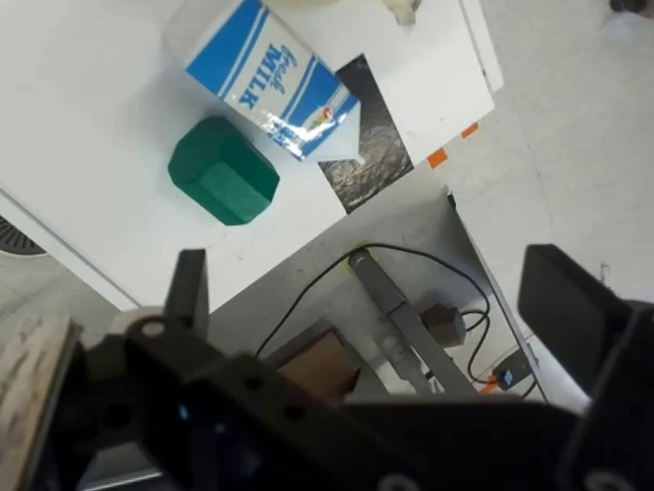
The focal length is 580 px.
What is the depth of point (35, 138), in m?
0.264
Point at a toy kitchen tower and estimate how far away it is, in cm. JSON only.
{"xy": [18, 78], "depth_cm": 24.8}
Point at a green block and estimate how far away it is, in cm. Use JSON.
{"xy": [223, 173], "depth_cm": 25.7}
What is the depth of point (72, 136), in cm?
27.0
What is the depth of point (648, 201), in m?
1.772
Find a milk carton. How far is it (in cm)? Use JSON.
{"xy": [271, 75], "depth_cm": 23.1}
